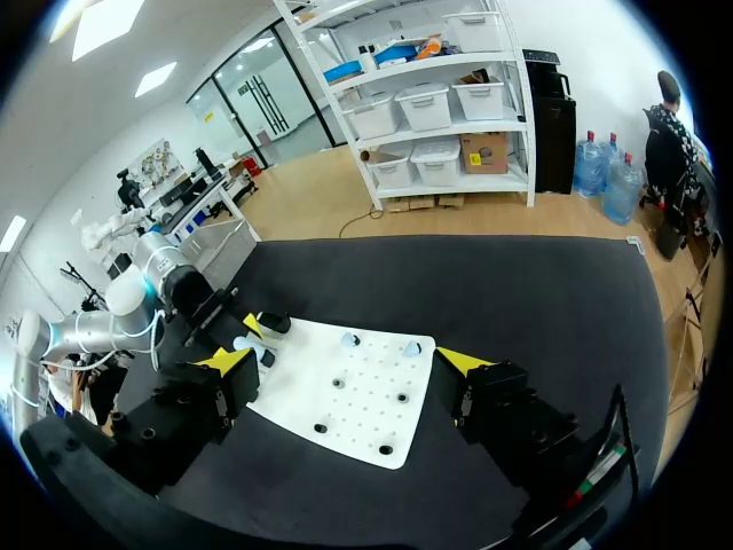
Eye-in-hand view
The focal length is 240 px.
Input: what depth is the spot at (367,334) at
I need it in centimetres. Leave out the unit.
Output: 30.3
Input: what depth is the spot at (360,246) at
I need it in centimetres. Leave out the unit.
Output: 43.6
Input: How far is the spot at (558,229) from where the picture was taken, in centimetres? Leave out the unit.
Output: 106.6
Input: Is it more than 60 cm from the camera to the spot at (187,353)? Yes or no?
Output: No
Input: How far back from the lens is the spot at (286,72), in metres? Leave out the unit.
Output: 2.632
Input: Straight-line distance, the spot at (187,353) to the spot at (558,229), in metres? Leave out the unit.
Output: 1.798
